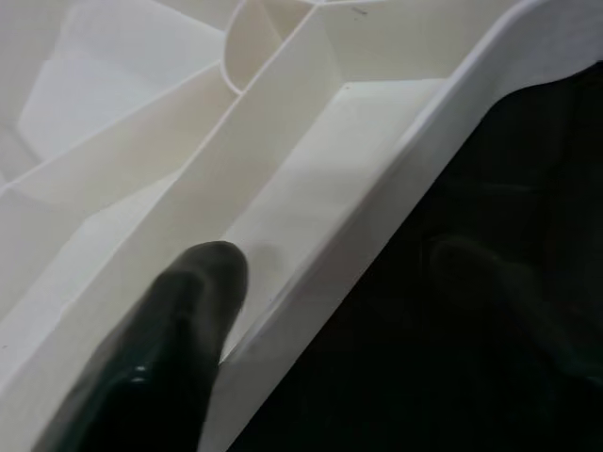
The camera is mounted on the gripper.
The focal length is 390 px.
Prompt: Point (414, 128): more than 4 centimetres from the lens or not? Format: JSON
Response: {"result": true}

Prompt: Tell me the distance from the viewpoint to point (330, 110). Give it in centimetres. Format: JSON
Response: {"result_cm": 16.3}

Prompt: What's the depth of point (372, 268) in this frame? Give it in centimetres. Format: JSON
Response: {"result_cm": 12.5}

